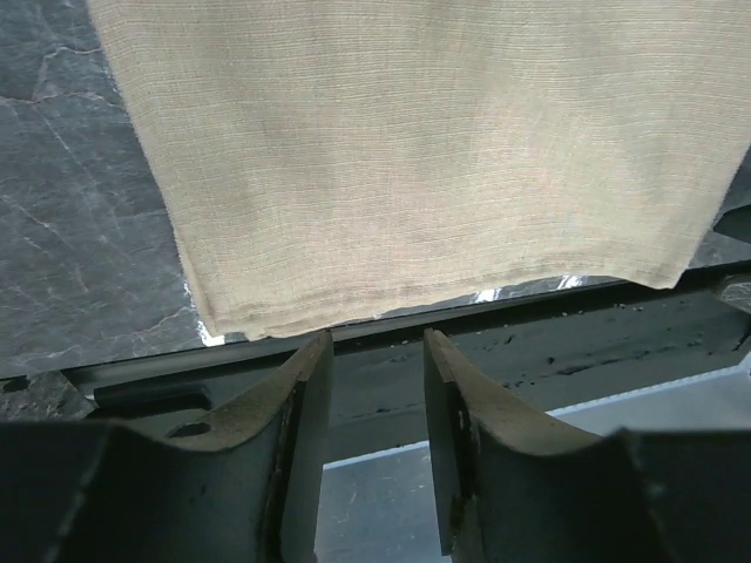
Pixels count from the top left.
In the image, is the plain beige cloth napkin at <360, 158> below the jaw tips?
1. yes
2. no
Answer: 2
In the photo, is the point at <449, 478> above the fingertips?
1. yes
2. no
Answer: 2
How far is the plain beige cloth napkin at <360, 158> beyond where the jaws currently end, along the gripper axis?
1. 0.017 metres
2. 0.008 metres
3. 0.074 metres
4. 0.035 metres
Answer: 3
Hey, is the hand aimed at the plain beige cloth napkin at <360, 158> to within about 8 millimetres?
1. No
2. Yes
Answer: 1
